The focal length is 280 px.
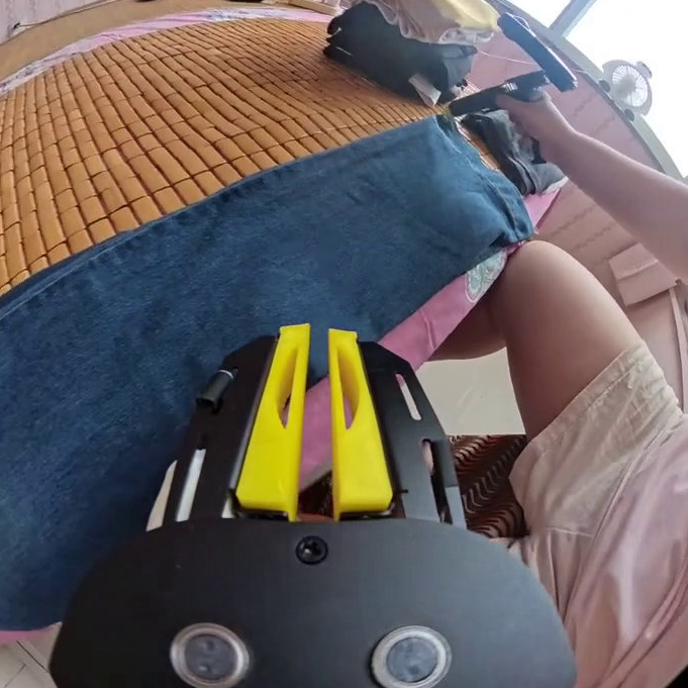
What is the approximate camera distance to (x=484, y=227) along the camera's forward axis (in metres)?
0.36

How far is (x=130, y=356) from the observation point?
174mm

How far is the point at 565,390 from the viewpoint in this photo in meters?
0.29

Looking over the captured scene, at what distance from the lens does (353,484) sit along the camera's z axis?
0.07 meters

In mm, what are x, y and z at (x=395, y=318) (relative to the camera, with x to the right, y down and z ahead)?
(48, -23, 262)

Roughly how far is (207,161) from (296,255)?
172 millimetres

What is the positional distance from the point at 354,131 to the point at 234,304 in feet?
1.11

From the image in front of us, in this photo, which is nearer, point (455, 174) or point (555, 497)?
point (555, 497)

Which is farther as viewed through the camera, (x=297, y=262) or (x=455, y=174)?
(x=455, y=174)

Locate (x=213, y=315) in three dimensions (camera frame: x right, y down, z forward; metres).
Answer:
(-0.102, -0.021, 0.206)

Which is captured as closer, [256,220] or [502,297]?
[256,220]

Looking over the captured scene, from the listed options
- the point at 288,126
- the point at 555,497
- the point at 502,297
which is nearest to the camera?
the point at 555,497

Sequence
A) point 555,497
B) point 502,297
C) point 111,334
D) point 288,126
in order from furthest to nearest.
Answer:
point 502,297, point 288,126, point 555,497, point 111,334

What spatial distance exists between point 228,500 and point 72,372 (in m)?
0.20

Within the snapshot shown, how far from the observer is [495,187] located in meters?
0.41

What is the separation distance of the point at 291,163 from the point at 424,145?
24.4cm

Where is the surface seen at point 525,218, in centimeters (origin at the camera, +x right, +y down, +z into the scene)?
(33.8, -22.3, 43.0)

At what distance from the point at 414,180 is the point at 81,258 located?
0.40 meters

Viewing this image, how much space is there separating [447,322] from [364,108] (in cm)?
39.5

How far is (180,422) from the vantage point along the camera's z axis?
6.96 inches

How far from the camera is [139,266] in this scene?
192mm

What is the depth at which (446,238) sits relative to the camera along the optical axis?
1.057ft

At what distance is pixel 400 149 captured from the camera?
1.152 ft
